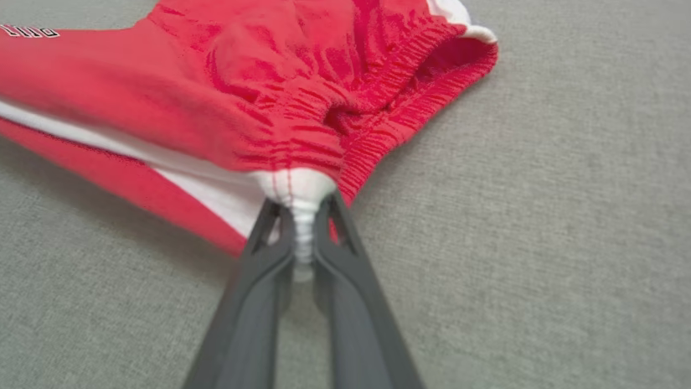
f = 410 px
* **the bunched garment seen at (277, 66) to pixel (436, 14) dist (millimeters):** 99
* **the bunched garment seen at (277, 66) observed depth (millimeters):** 166
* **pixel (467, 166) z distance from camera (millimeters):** 177
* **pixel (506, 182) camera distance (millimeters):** 171
